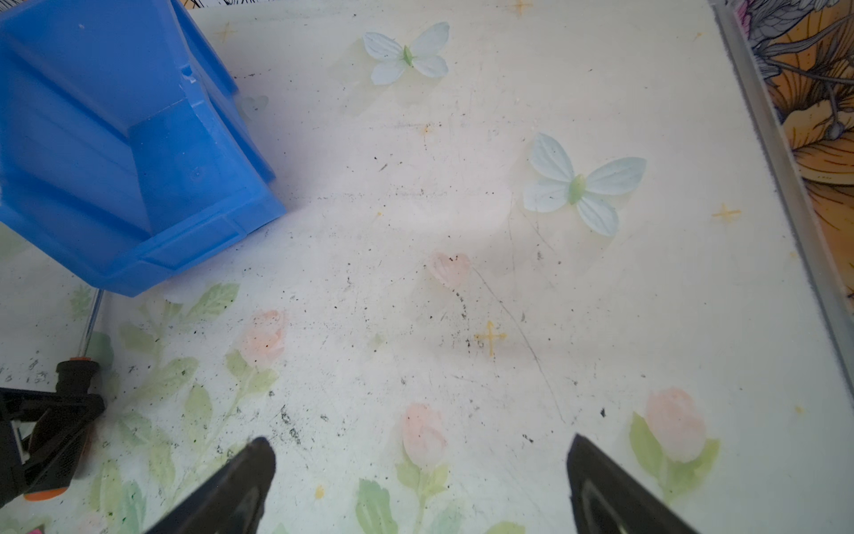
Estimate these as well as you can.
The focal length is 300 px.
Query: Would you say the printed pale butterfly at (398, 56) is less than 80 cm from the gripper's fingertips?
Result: yep
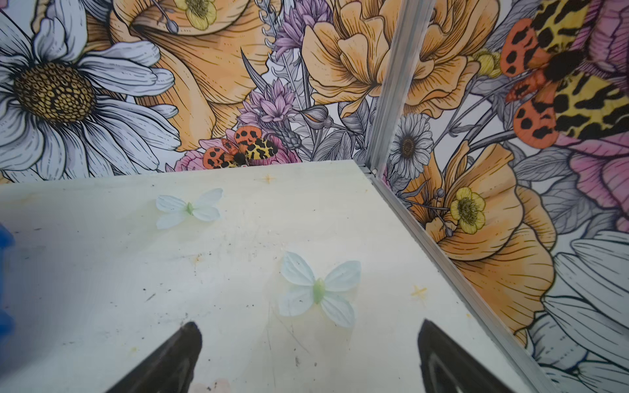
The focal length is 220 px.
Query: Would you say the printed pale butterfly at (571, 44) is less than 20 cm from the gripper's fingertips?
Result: nope
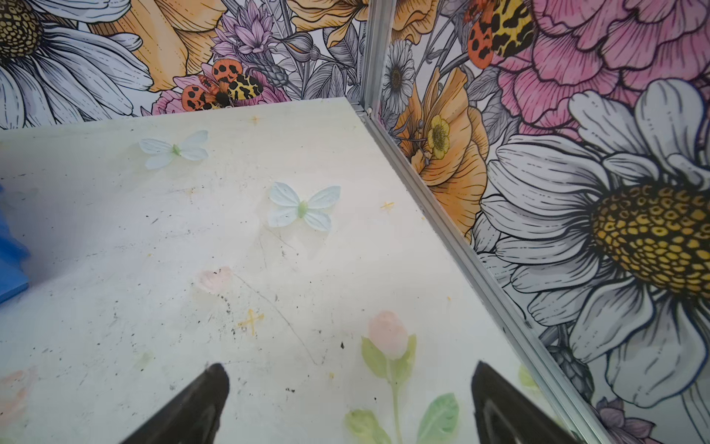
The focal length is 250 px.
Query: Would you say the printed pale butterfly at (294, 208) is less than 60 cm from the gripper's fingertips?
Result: yep
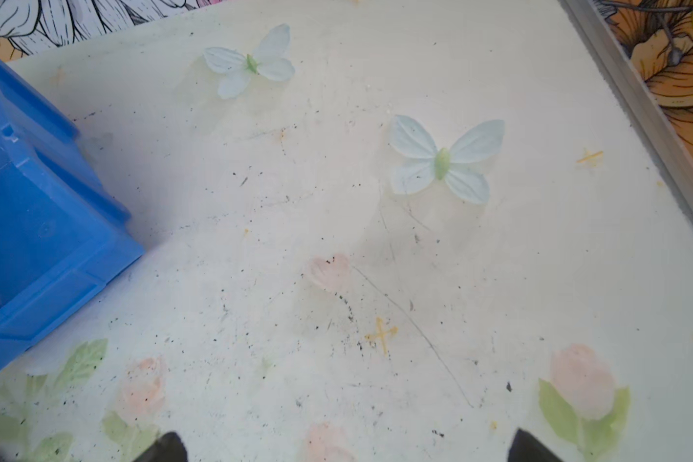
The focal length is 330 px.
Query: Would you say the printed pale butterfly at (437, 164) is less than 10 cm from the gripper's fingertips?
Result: nope
